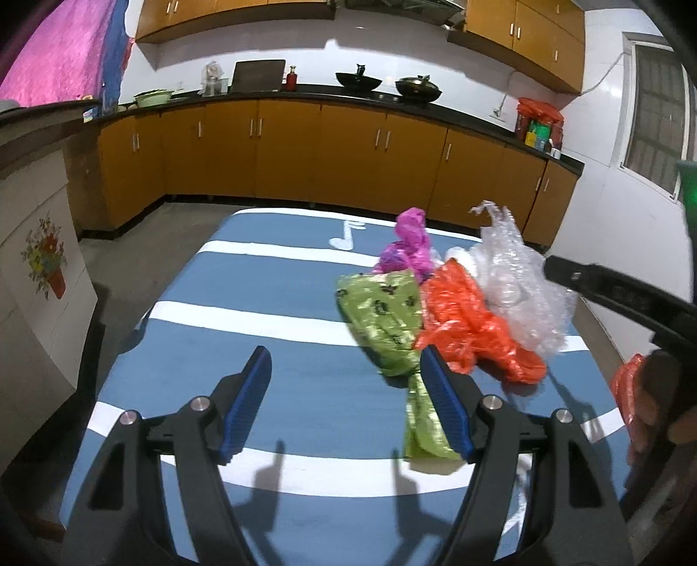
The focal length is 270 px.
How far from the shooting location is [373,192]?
5.130 ft

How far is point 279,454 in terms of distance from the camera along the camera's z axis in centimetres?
14.3

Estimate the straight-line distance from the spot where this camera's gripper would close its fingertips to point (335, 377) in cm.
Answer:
8.1

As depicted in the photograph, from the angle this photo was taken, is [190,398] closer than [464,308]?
Yes

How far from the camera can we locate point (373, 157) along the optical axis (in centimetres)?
143.3

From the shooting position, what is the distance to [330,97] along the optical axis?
1222mm

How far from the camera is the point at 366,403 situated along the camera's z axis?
18.5cm

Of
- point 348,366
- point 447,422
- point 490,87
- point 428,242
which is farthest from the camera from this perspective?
point 490,87

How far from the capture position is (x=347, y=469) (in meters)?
0.142

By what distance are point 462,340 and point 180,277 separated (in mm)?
307

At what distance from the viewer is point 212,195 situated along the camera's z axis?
160.7 centimetres

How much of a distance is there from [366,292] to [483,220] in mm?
1716

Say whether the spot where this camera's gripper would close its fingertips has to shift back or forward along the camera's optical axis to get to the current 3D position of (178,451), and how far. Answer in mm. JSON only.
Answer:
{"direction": "back", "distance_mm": 81}

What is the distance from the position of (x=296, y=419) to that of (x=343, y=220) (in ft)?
1.098

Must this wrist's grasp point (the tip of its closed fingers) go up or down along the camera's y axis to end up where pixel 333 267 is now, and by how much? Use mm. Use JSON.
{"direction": "up", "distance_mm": 56}

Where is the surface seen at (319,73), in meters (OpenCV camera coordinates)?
(-0.208, -1.553, 1.508)

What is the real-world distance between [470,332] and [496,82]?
2.327 metres

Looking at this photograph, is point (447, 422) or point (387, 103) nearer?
point (447, 422)

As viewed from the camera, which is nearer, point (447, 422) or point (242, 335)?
point (447, 422)

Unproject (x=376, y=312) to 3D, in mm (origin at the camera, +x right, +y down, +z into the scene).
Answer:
(25, 25, 232)

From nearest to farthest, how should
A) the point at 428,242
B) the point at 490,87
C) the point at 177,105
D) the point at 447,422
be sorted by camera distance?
the point at 447,422, the point at 428,242, the point at 177,105, the point at 490,87

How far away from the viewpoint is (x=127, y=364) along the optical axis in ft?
0.537

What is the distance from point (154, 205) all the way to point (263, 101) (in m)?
1.066

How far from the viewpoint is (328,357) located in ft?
0.708

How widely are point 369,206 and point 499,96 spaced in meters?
1.508

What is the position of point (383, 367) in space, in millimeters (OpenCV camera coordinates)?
(29, 67, 209)

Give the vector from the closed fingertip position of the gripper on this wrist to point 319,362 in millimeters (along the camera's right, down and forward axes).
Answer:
(-22, 28, 80)
